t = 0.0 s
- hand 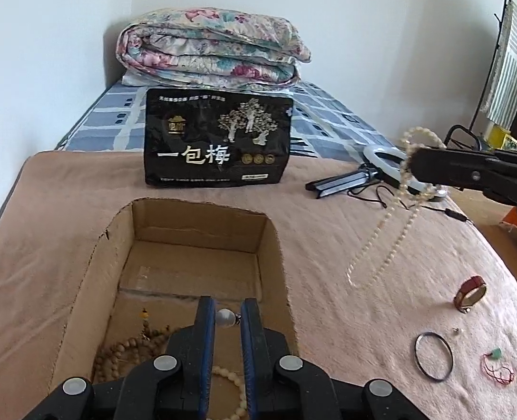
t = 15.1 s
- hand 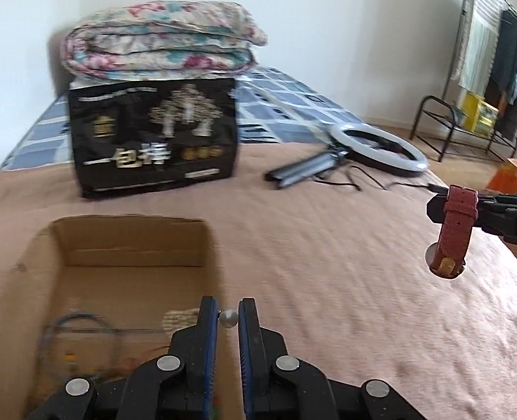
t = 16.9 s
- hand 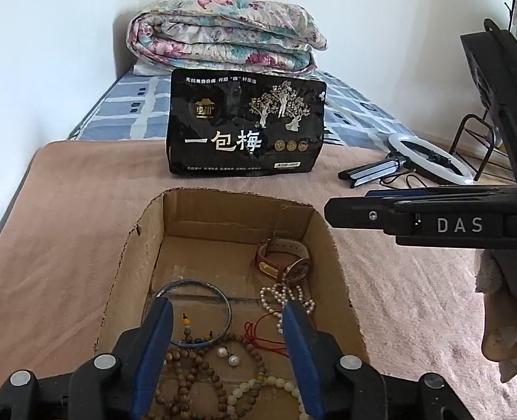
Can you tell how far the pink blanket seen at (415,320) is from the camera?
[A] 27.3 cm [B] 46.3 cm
A
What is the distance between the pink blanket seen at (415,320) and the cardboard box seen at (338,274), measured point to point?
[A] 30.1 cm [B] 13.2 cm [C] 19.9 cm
B
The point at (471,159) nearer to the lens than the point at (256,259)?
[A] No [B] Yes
A
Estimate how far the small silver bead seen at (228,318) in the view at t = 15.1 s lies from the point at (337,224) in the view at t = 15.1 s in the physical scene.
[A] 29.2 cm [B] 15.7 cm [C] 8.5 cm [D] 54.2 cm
A
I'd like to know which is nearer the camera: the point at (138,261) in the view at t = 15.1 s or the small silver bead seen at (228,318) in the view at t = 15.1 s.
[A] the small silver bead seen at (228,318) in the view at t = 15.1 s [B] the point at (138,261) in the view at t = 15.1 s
A
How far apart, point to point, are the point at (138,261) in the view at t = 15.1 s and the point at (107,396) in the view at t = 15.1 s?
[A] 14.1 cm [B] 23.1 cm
B
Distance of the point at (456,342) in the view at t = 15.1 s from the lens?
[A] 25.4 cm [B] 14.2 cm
A
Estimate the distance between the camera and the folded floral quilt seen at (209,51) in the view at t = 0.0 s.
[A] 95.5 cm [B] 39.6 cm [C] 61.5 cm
A
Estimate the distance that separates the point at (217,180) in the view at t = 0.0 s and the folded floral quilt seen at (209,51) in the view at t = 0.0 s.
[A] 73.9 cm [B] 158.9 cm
A
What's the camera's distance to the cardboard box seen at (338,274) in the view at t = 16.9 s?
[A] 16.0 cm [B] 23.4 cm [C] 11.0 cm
B
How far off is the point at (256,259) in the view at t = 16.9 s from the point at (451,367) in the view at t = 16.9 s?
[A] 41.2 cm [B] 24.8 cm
B
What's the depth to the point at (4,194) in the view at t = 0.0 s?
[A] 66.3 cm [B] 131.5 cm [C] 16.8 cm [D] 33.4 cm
D
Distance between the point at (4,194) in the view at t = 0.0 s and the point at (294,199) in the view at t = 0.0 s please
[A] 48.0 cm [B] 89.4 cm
A
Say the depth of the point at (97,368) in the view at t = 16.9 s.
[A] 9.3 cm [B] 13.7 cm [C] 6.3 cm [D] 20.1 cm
C
